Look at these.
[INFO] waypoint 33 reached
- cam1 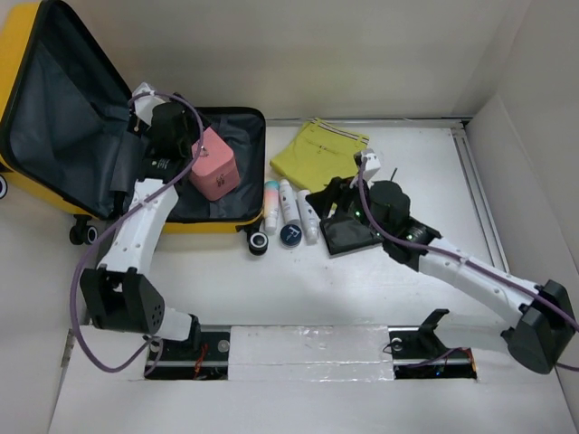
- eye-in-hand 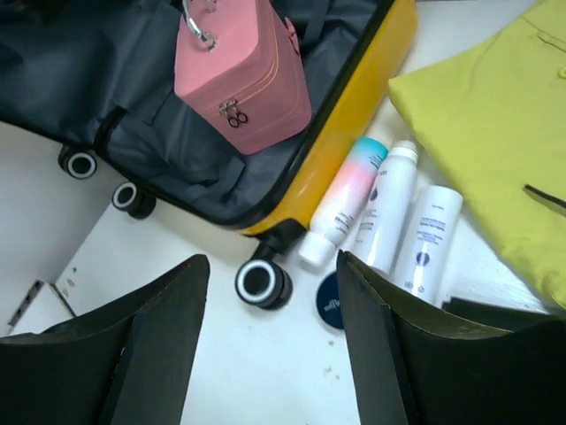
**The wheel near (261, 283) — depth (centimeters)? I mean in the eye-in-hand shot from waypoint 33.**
38.5 cm

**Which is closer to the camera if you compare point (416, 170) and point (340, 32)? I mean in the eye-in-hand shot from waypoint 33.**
point (416, 170)

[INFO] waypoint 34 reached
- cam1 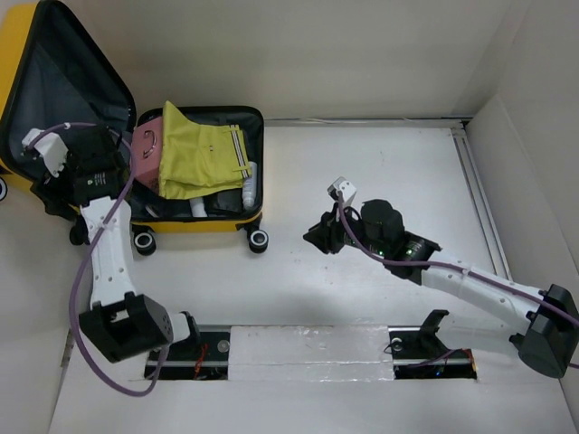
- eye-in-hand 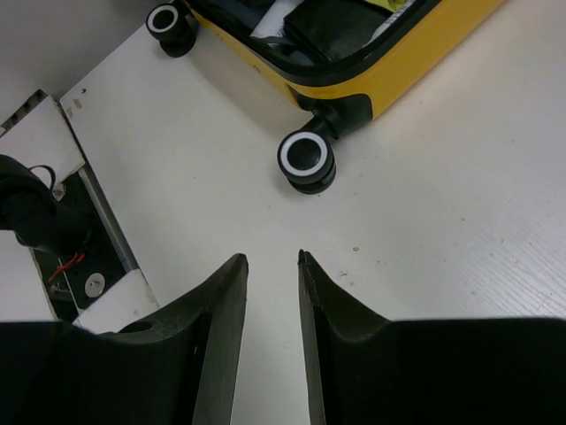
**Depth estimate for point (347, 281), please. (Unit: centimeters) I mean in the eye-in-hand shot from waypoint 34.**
33.0 cm

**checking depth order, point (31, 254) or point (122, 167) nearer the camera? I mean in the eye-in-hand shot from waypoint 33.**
point (122, 167)

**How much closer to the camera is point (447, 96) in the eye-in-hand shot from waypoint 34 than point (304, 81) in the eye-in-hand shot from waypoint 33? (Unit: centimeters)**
13.7 cm

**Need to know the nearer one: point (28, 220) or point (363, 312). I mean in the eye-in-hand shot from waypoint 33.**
point (363, 312)

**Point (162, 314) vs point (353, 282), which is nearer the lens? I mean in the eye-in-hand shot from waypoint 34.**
point (162, 314)

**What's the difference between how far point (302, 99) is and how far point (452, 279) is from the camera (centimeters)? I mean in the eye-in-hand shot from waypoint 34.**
5.4 cm

